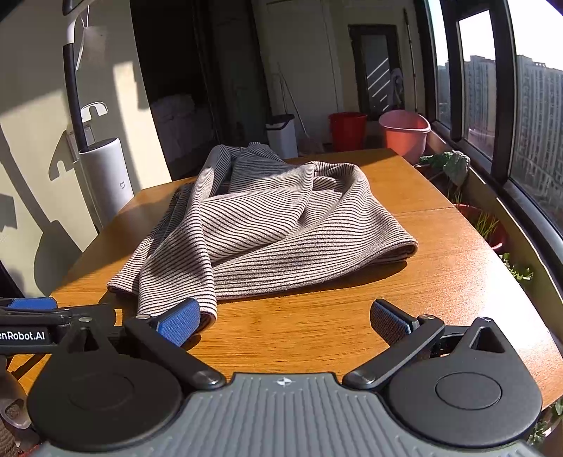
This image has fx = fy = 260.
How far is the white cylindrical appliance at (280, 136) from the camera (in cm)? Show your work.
Actual size ≈ 23.3 cm
Endpoints: (267, 138), (295, 135)
Apparent size = √((295 - 267)² + (138 - 135)²) = 28 px
Depth = focal length · actual size / apparent size = 260 · 23.3 / 28 = 216.4 cm
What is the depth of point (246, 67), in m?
2.025
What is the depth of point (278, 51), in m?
1.970
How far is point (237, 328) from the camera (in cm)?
20.0
